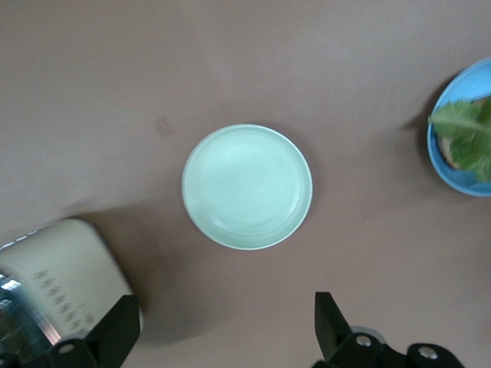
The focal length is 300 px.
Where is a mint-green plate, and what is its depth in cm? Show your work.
Pixel: (247, 186)
Opposite edges: (201, 141), (292, 232)
Apparent size = √((292 − 201)² + (232 − 141)²) = 129 px
True size ≈ 20.2 cm
Distance = focal length × true size ÷ apparent size = 300 × 20.2 ÷ 129 = 47.0 cm
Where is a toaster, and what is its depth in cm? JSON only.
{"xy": [61, 284], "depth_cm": 38.9}
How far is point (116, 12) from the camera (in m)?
0.428
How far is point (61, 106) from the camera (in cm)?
46.3
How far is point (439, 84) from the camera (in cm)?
43.3
